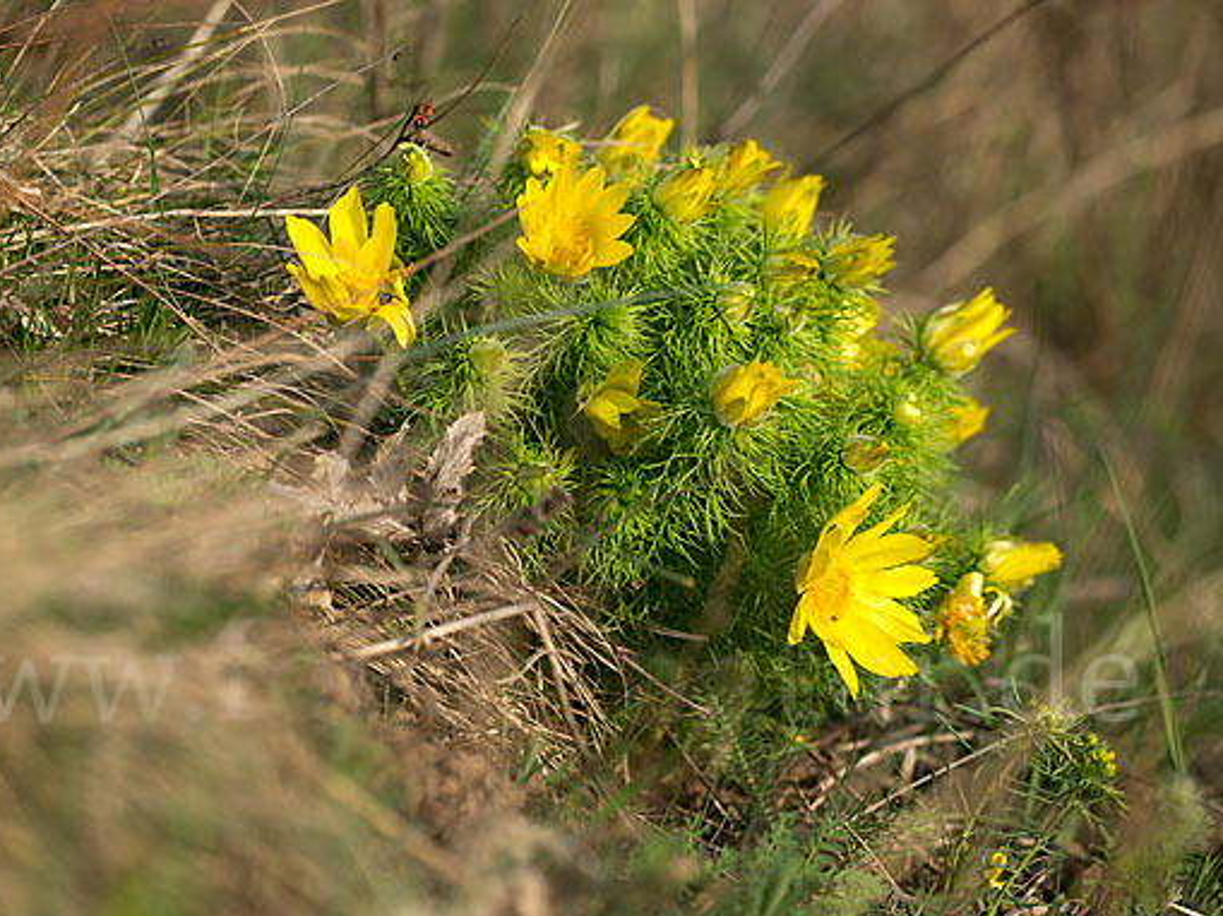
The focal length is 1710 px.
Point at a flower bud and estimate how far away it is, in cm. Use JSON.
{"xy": [1017, 561], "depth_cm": 50.6}
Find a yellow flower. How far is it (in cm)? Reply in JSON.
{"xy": [863, 592], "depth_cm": 47.7}
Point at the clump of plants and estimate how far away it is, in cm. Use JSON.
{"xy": [693, 395], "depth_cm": 48.4}
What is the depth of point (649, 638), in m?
0.507
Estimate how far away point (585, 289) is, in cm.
49.2
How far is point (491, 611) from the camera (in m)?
0.476
